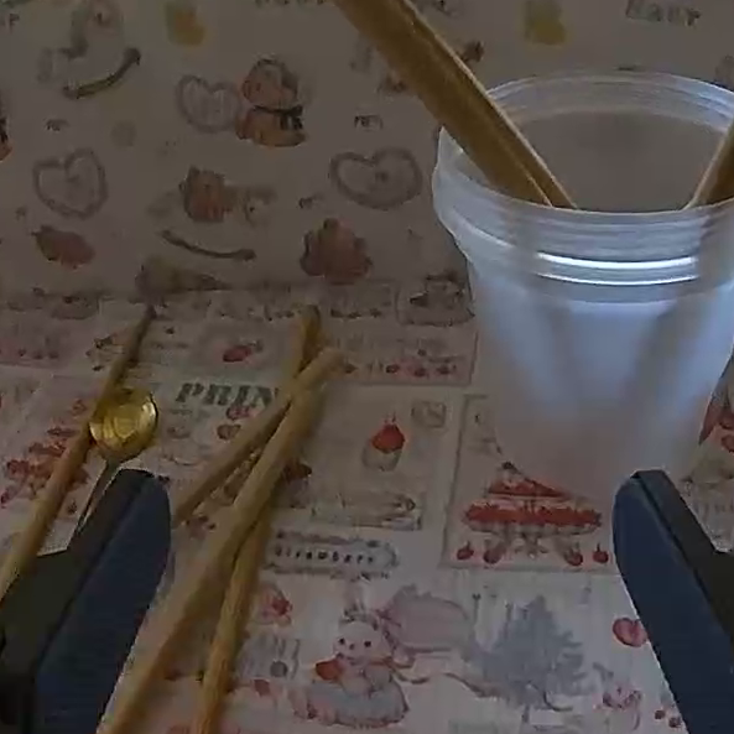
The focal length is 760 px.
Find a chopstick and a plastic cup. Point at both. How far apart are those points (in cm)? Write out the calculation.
Chopstick: pixel (727, 175), depth ~ 15.4 cm
Plastic cup: pixel (610, 308), depth ~ 17.0 cm
Offset in the image plane ~ 3.7 cm
Depth offset = 17.0 - 15.4 = 1.6 cm
Distance = sqrt(offset in the image plane**2 + depth offset**2) = sqrt(3.7**2 + 1.6**2) = 4.0 cm
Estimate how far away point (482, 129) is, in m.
0.15
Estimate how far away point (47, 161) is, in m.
0.30
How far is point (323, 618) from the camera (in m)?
0.20
